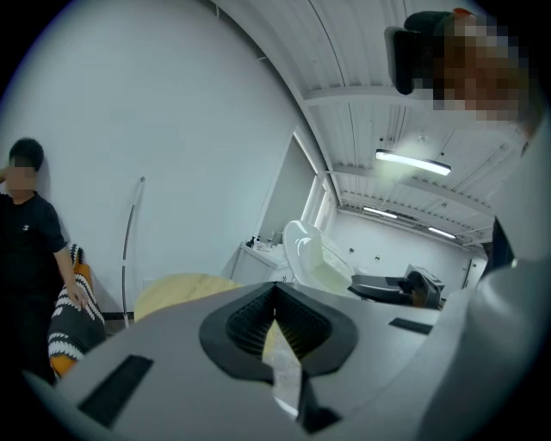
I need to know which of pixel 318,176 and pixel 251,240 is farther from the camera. pixel 318,176
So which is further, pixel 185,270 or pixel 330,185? pixel 330,185
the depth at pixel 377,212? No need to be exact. 347 centimetres
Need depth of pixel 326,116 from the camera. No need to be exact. 152 centimetres
